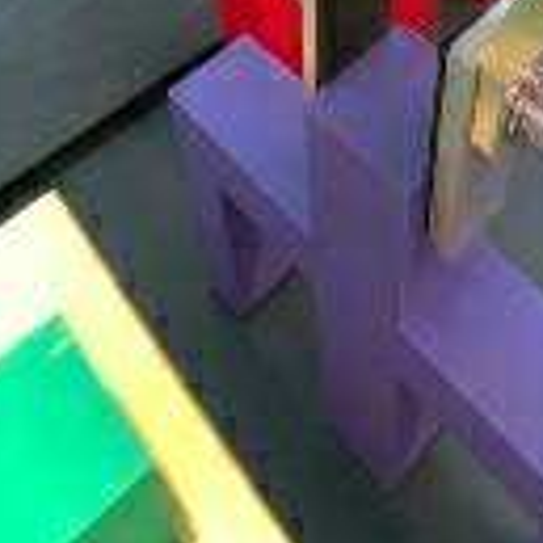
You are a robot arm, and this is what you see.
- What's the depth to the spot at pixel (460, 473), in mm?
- 204 millimeters.
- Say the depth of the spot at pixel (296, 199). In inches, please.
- 7.5 inches.
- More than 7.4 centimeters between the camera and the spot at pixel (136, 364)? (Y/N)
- Y.
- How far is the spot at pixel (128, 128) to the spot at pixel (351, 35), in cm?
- 17.0 centimeters.
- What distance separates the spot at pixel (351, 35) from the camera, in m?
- 0.157 meters.
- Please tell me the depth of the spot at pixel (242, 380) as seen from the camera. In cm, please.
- 23.2 centimeters.
